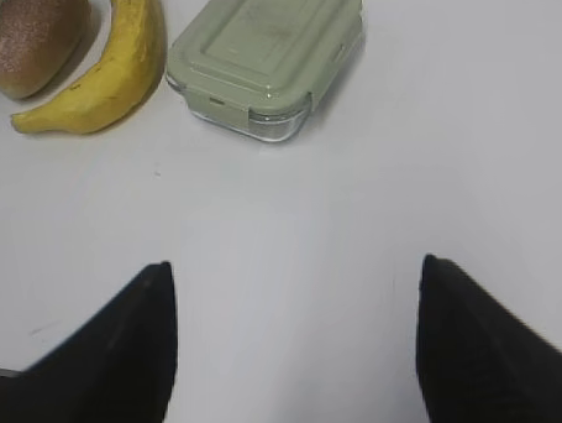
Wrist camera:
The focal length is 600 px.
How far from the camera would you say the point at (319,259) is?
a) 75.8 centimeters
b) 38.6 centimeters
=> b
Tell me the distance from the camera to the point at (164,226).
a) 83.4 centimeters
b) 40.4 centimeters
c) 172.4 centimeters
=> b
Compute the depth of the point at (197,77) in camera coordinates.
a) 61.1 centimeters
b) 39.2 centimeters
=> b
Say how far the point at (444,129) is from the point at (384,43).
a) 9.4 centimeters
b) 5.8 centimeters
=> a
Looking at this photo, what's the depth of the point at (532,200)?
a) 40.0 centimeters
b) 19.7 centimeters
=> a
